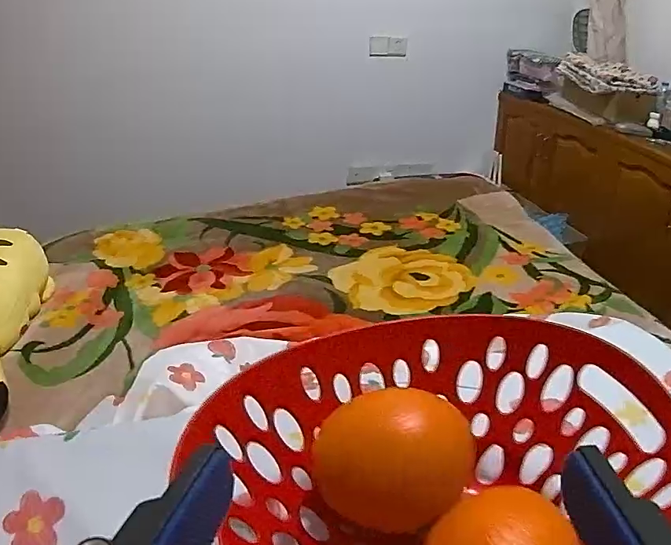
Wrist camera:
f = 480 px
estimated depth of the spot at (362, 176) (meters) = 2.228
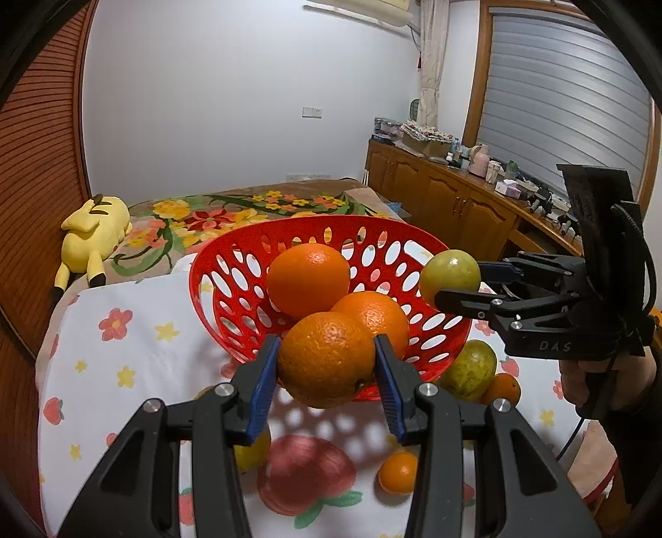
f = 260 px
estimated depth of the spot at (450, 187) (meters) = 1.445
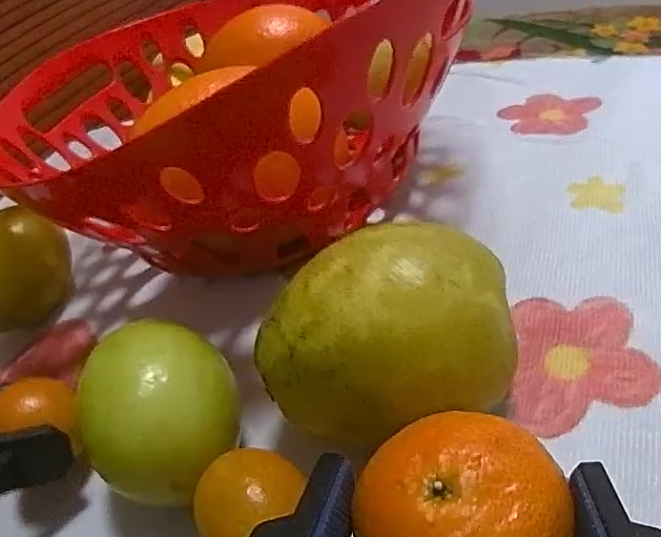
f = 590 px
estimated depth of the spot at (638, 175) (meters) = 0.218
